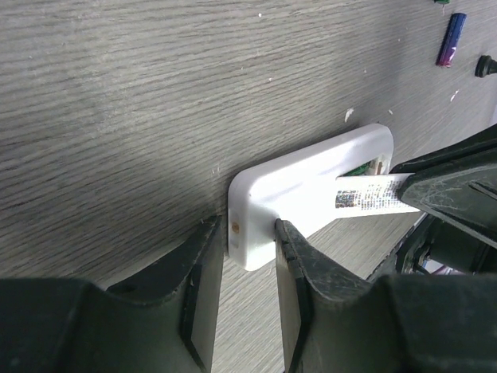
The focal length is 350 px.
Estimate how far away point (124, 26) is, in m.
0.10
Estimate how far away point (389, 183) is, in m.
0.18
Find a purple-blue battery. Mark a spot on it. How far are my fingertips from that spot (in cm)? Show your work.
Where the fingertips would meet: at (246, 225), depth ≈ 14.9 cm
Purple-blue battery: at (451, 37), depth ≈ 28.4 cm
Forward = object depth − fingertip depth = 28.4 − 14.9 = 13.5 cm
Right of the fingertips ≈ 16.8 cm
Down from the fingertips ≈ -13.9 cm
Total distance = √(forward² + right² + down²) = √(13.5² + 16.8² + (-13.9)²) = 25.6 cm
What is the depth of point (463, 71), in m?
0.36
